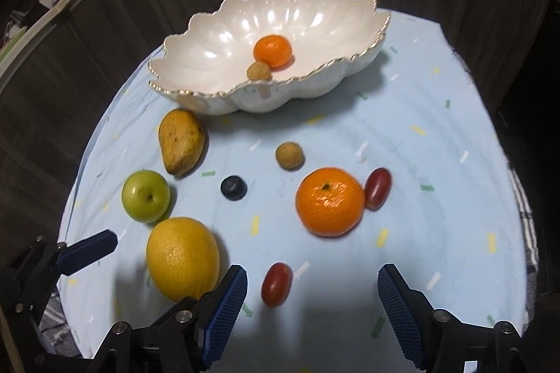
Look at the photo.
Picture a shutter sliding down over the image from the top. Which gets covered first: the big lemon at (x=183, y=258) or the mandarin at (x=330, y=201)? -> The mandarin.
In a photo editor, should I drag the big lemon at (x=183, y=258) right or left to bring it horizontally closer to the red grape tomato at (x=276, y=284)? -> Right.
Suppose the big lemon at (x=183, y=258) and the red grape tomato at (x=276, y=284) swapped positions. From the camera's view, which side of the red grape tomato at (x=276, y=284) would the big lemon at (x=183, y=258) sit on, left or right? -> Right.
